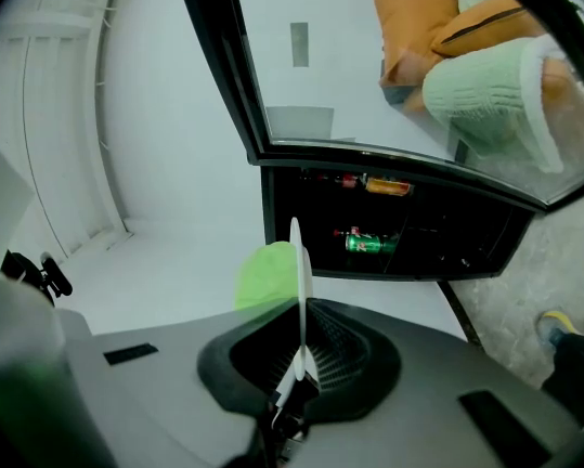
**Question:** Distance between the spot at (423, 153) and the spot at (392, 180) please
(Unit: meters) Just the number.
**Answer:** 0.106

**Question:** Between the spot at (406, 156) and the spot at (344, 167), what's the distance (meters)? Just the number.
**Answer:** 0.132

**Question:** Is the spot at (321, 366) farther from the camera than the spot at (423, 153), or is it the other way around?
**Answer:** spot at (423, 153)

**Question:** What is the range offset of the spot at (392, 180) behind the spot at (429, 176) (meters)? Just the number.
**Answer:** 0.095

